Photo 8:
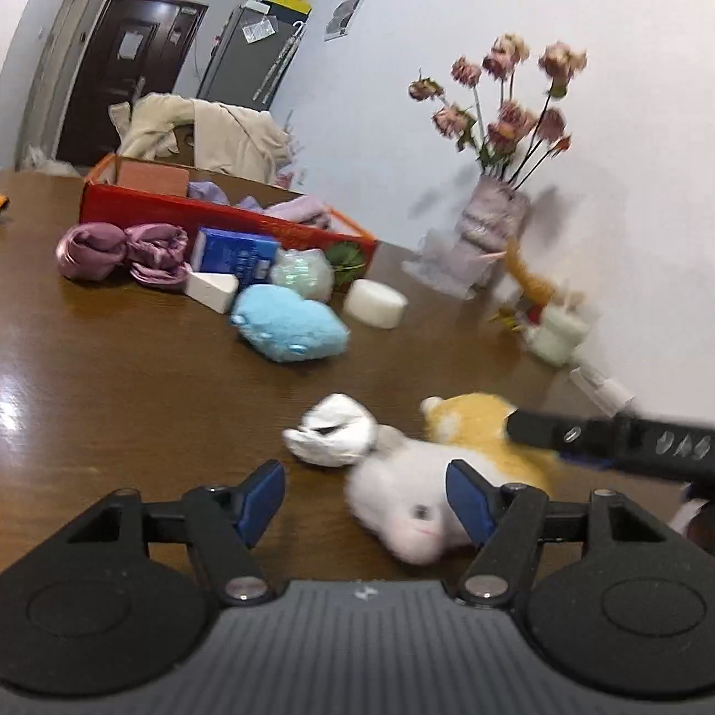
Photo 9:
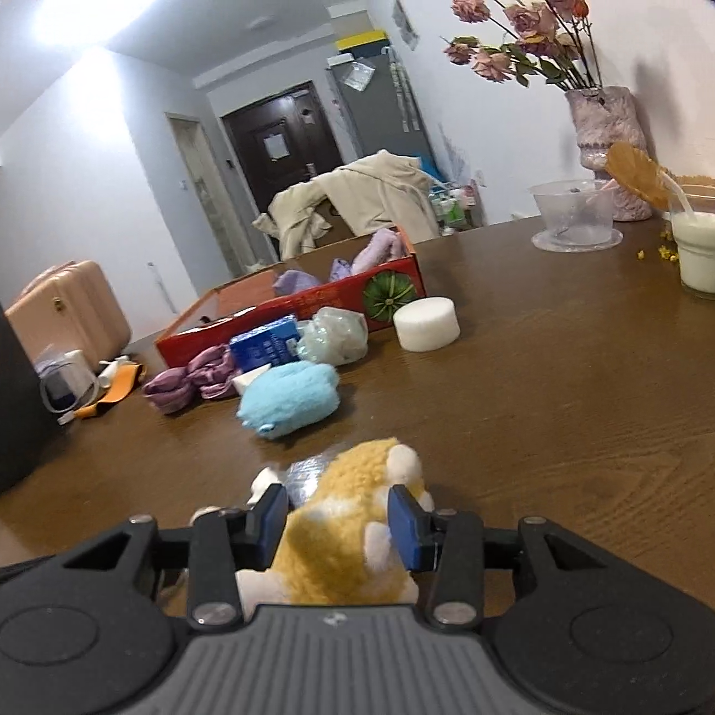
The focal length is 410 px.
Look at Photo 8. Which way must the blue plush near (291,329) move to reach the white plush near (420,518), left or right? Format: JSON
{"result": "right"}
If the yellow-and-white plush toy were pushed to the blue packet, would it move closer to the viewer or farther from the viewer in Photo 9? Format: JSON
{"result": "farther"}
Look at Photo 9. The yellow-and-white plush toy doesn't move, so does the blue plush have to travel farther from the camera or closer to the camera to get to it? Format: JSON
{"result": "closer"}
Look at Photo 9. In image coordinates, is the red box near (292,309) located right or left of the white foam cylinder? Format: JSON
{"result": "left"}
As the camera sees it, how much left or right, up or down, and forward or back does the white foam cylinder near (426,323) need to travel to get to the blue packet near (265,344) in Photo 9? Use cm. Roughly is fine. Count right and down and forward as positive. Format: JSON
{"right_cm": -15, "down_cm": 1, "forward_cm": 5}
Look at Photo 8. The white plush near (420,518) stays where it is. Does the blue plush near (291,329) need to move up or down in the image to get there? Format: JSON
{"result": "down"}
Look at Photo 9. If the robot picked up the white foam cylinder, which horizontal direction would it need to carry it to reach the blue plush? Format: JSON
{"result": "left"}
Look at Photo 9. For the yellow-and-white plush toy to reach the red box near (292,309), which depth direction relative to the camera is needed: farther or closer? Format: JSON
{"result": "farther"}
